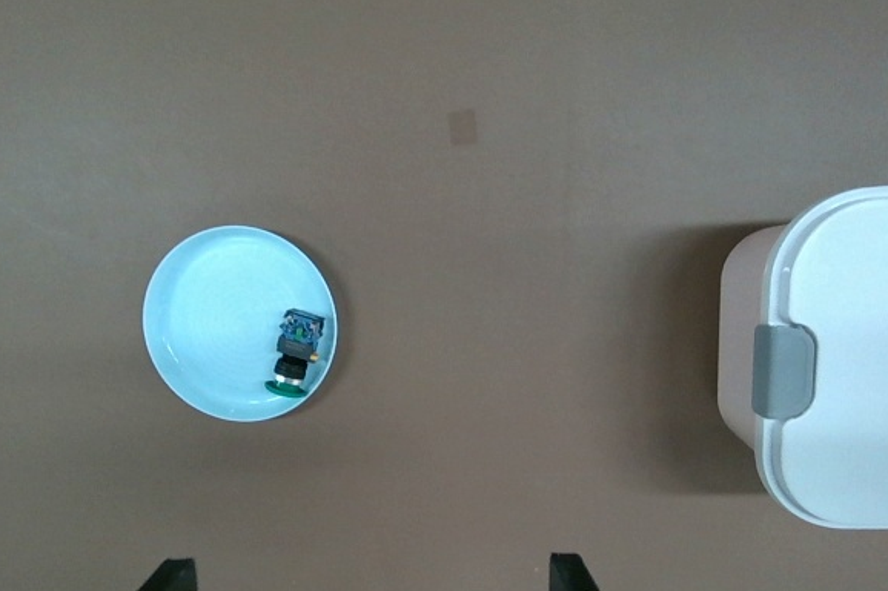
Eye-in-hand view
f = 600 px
- After spinning the image a full circle, would the blue plate at (203, 310) lie left or right of centre?
- left
- If an object at the centre and the grey clip were listed from right to left, would the grey clip be listed after or before the centre object?
- before
